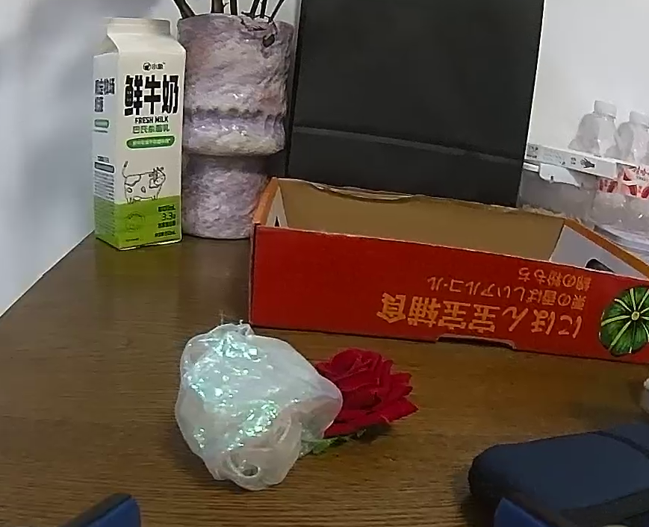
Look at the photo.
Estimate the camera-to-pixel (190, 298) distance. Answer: About 424 mm.
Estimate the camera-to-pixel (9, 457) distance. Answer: About 217 mm.
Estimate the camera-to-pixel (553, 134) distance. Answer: About 709 mm.
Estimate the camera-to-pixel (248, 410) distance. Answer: About 200 mm.
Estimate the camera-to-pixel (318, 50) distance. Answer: About 558 mm.
